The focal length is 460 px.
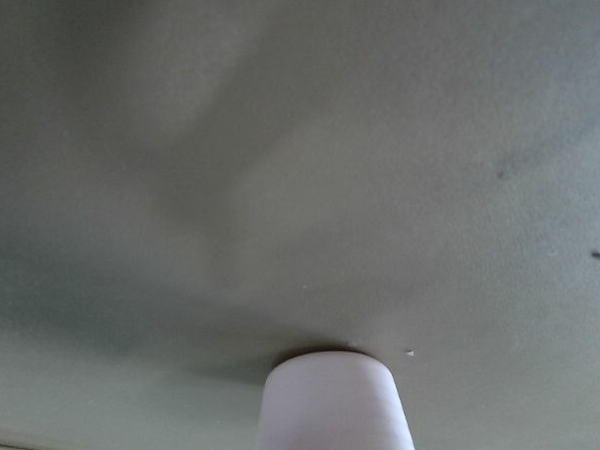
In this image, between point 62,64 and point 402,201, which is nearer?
point 62,64

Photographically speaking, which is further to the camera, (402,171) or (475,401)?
(475,401)

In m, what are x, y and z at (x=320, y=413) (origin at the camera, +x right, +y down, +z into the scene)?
(0.008, 0.071, 0.172)

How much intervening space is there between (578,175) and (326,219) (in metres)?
0.067

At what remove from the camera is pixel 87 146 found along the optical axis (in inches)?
4.26

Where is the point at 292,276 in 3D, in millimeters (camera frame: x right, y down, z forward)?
(-3, 17, 151)

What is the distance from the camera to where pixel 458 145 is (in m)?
0.110

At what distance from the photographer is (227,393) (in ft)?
0.752

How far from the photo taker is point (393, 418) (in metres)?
0.179

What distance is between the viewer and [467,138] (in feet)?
0.357

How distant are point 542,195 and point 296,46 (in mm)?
79

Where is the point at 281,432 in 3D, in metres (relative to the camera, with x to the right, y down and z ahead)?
(-0.007, 0.079, 0.173)

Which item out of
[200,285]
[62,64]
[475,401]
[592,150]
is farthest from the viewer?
[475,401]

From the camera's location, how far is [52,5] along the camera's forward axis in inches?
3.28

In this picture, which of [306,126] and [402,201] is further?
[402,201]

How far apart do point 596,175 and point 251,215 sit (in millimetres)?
92

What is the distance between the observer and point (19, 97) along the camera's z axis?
98 millimetres

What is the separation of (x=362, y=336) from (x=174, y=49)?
5.29 inches

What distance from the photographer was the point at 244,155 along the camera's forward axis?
0.112 m

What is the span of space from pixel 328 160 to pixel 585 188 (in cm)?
7.0

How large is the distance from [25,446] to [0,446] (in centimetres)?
1.5

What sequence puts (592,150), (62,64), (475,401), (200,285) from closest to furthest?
(62,64) → (592,150) → (200,285) → (475,401)

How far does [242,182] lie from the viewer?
0.118 m
